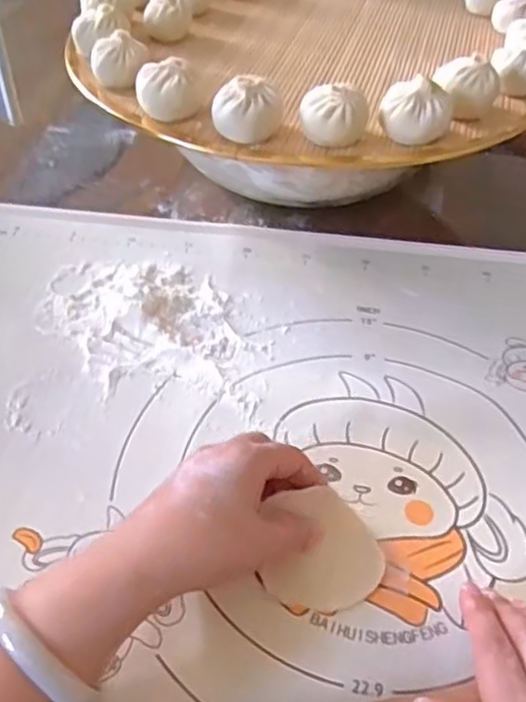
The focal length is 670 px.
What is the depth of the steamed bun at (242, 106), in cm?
45.5
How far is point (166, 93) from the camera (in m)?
0.45
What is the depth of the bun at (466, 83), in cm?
48.1
